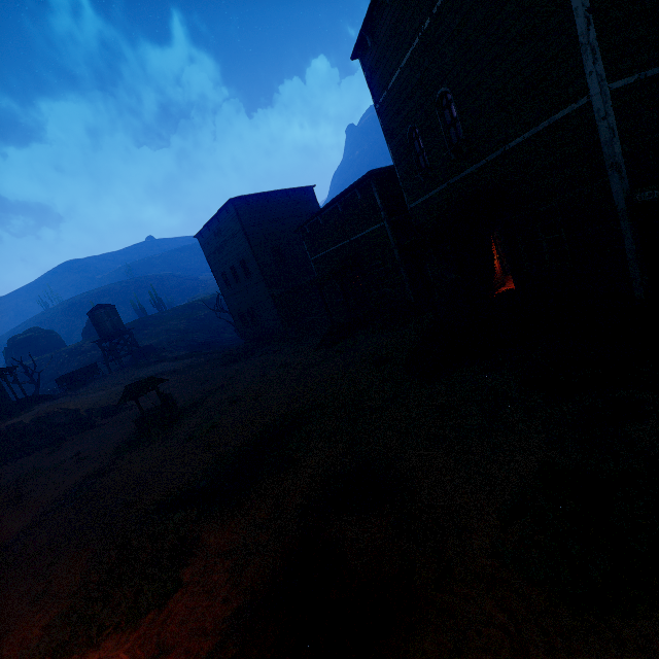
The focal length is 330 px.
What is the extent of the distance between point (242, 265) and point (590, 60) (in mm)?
23542

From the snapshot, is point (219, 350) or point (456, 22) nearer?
point (456, 22)

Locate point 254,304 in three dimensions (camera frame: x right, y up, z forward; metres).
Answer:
(-6.17, 2.09, 27.23)

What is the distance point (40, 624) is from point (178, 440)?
665 centimetres

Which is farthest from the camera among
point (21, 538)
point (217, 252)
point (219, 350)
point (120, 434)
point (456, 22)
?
point (219, 350)

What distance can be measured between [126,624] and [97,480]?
8.48 m

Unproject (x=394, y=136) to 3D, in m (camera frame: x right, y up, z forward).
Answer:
(2.50, 7.38, 12.59)

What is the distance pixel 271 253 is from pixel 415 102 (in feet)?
54.0

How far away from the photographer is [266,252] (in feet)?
82.3

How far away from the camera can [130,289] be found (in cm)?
7712

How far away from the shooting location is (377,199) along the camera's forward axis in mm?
15242

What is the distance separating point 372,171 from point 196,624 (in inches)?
669

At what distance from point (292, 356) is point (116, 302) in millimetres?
72683

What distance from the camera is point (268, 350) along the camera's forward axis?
25.2 metres

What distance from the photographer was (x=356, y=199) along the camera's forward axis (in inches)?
645

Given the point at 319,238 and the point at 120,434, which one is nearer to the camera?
the point at 120,434

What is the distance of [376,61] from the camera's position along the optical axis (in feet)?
38.7

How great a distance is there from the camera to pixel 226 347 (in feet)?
121

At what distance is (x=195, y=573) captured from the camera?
558 centimetres

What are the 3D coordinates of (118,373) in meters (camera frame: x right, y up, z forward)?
(-20.31, -4.22, 31.78)

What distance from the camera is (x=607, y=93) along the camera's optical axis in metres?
5.90

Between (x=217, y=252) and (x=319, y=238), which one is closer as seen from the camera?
(x=319, y=238)

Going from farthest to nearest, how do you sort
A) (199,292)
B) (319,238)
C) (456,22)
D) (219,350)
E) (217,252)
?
(199,292) → (219,350) → (217,252) → (319,238) → (456,22)
